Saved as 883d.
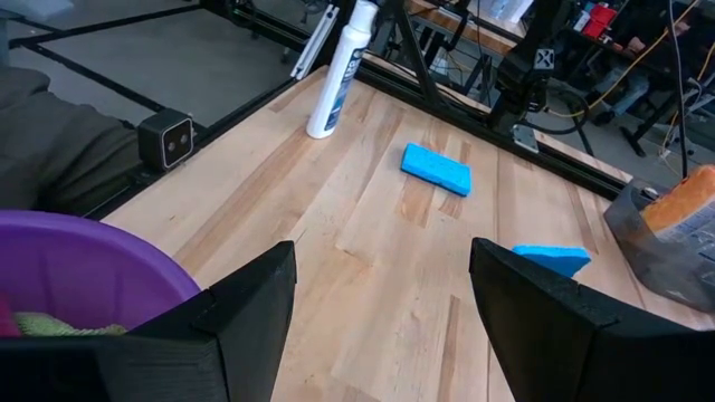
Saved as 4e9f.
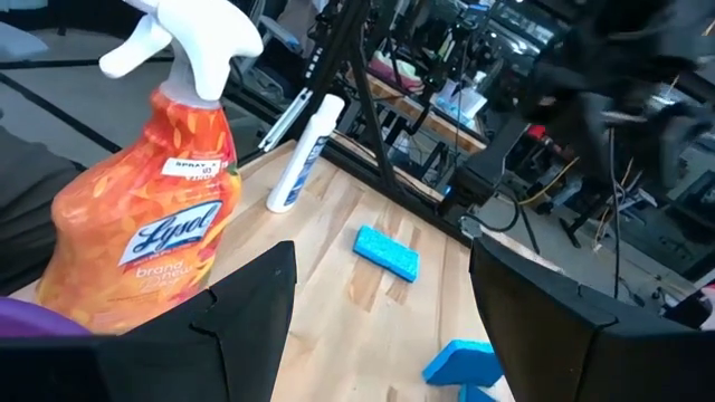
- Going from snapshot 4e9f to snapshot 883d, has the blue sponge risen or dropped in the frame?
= risen
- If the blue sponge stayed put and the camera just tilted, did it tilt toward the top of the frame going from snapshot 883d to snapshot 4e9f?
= yes
